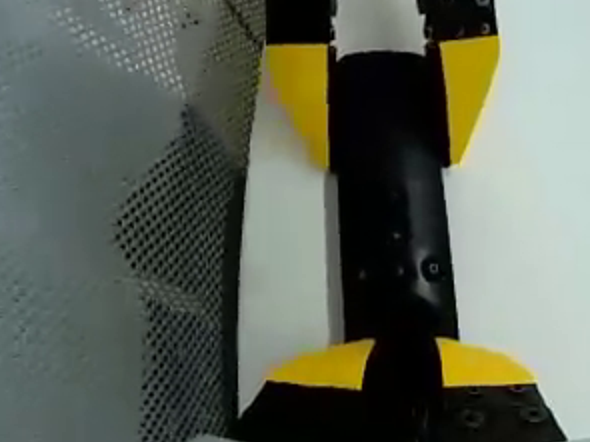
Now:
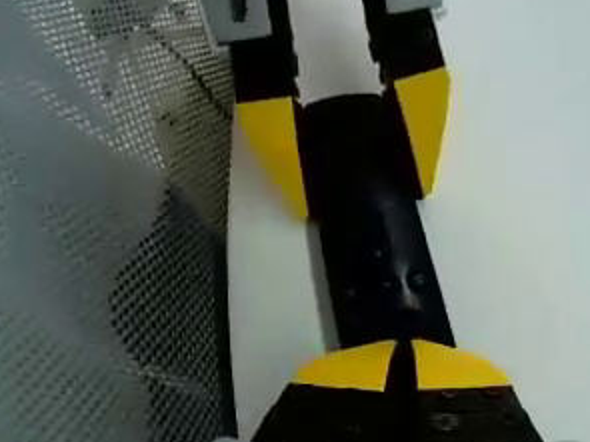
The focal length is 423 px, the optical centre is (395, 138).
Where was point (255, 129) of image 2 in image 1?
[283, 74]
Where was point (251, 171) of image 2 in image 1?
[278, 111]
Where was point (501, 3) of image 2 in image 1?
out of view
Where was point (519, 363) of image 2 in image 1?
[515, 341]
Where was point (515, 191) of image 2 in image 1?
[540, 168]
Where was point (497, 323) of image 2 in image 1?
[501, 299]
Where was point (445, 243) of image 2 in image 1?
[464, 211]
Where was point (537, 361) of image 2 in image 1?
[532, 341]
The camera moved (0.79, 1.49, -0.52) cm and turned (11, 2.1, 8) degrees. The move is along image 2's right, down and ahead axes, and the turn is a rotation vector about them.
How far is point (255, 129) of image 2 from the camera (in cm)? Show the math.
Match in image 1: (283, 74)
Lens distortion: small
Without the rotation = (283, 74) rotated by (-11, -2.1, -8) degrees = (265, 173)
Disparity in y = 173 - 129 = 44 px
Pixels from centre = 173 - 138 = 35 px
Depth = (focal length · move down - pixels from centre · move ahead) / disparity = (423 · 1.49 - 35 · (-0.52)) / 44 = (630.27 - (-18.2)) / 44 = 648.47 / 44 = 14.7 cm
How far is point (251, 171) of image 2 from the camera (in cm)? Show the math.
Match in image 1: (278, 111)
Lens distortion: too large to triangulate
Depth by eye ≈ 17.7 cm
